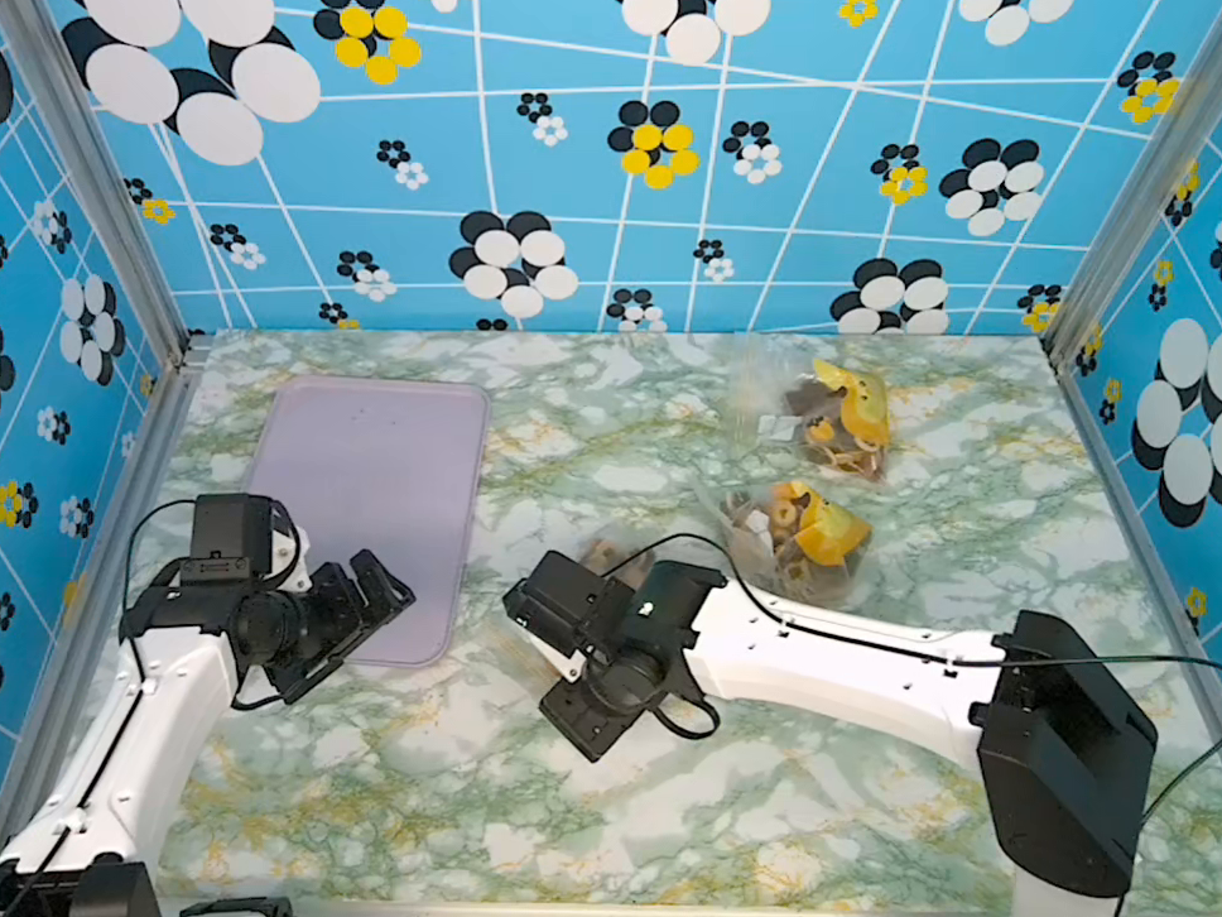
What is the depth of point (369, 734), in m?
0.90
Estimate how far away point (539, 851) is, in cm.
83.1
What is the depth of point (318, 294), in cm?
121.9
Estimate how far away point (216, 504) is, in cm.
68.0
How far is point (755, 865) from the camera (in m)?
0.82
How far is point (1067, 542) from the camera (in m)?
1.04
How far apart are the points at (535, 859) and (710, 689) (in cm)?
34.4
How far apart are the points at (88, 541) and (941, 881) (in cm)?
95.9
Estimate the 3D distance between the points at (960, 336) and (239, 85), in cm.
94.9
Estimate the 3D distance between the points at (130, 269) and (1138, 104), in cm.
117.5
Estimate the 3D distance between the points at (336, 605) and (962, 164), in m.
0.85
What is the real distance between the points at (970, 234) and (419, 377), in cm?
70.4
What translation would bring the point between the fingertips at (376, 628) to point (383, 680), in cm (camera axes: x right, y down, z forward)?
-0.9, 6.9, 7.7
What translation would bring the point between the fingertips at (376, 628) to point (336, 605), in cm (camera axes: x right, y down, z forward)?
-1.4, -4.0, -9.5
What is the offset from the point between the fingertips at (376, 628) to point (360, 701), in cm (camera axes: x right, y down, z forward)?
-2.9, 8.7, 6.3
